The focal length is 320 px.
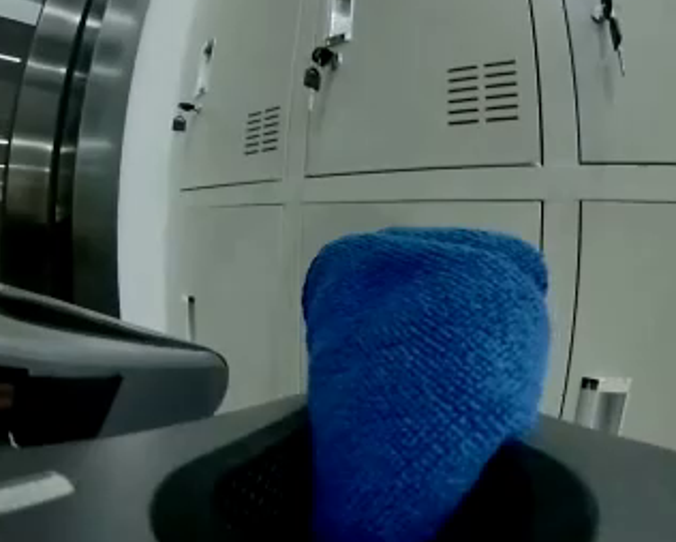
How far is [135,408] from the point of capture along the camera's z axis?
3.31 inches

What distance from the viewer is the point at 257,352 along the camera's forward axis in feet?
1.49

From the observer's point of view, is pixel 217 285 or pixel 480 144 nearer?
pixel 480 144

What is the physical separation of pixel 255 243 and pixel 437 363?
40.0 cm

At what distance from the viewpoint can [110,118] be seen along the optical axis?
1.529 ft

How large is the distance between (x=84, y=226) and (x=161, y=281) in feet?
0.59

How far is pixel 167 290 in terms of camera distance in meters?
0.60

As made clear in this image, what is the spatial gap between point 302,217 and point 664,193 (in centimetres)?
36.6

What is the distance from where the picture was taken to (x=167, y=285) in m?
0.60

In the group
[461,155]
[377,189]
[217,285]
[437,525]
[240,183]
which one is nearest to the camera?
[437,525]

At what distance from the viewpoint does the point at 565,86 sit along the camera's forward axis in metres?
0.21

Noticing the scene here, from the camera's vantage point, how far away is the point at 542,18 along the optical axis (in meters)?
0.21

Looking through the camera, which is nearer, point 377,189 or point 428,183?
point 428,183

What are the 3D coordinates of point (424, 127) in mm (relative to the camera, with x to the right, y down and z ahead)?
(83, -140, 289)

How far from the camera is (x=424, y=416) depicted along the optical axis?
6.4cm

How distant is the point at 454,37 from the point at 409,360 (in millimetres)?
331

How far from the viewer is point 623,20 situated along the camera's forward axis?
0.543ft

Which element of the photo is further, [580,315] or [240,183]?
[240,183]

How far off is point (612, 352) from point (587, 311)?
0.04 m

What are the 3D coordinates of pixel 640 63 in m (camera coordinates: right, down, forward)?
(0.250, -0.171, 0.166)

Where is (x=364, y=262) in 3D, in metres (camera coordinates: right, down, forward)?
(0.007, -0.002, 0.084)

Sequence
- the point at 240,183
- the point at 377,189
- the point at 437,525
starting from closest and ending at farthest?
the point at 437,525 → the point at 377,189 → the point at 240,183

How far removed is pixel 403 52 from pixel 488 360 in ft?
1.13
